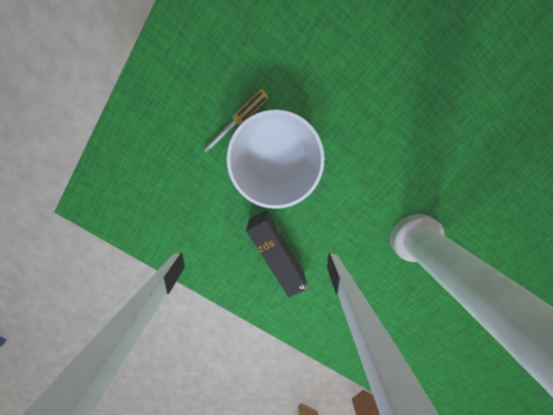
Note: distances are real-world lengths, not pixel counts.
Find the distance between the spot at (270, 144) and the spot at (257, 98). 7.1 centimetres
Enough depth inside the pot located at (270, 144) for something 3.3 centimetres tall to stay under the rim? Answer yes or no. yes
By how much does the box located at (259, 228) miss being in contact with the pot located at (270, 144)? 3.0 centimetres
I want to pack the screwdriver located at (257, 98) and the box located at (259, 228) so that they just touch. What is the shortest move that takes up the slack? 13.4 centimetres
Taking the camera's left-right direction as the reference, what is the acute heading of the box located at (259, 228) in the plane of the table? 62 deg
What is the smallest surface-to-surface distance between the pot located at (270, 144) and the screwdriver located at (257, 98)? 1.4 centimetres
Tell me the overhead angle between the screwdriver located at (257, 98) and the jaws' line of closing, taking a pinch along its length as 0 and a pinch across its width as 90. 41 deg
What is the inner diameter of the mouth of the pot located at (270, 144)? 12.3 centimetres
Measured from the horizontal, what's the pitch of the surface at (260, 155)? 0 deg
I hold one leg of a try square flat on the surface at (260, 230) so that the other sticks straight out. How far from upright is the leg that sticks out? 1 deg
